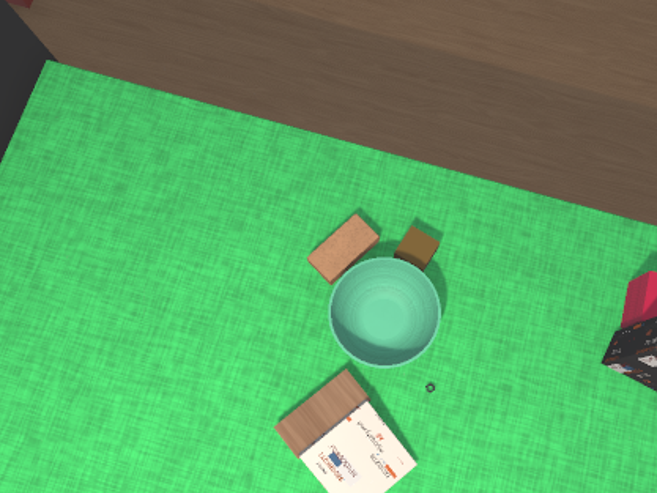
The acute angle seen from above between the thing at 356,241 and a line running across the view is 43°.
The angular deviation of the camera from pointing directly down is 17°.
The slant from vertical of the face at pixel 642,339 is 0°.
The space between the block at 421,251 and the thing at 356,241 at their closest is 26 millimetres.
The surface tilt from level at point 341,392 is 0°.
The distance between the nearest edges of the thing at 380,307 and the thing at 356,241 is 18 millimetres.
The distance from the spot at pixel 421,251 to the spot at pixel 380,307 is 82 millimetres.
